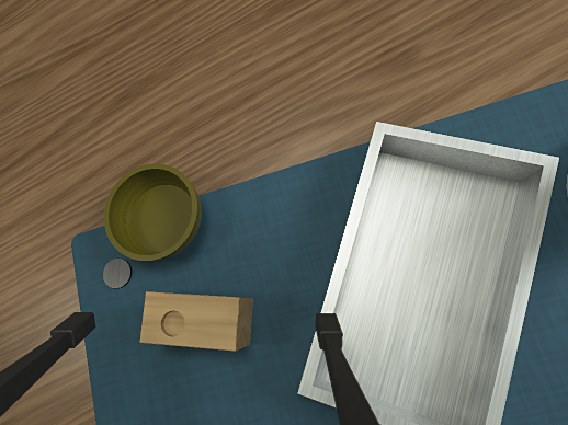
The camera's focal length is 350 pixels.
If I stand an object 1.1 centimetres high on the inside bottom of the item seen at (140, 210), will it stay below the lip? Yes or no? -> yes
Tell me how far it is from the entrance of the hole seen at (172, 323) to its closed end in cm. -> 0.4 centimetres
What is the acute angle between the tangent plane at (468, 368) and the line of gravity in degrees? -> 89°
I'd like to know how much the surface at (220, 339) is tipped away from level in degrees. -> 0°
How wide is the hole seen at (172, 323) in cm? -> 1.6 centimetres
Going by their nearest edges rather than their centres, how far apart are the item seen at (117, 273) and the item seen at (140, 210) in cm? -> 1.4 centimetres
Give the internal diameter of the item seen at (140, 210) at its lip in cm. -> 6.1 centimetres
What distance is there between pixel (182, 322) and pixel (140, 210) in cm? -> 9.8 centimetres
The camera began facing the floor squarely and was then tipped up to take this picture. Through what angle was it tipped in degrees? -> 17°
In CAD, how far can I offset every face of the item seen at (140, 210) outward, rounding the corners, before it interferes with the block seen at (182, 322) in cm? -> 2.1 centimetres
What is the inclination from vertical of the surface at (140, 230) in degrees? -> 90°
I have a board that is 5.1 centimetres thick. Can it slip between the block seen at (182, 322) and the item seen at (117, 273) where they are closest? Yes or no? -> no
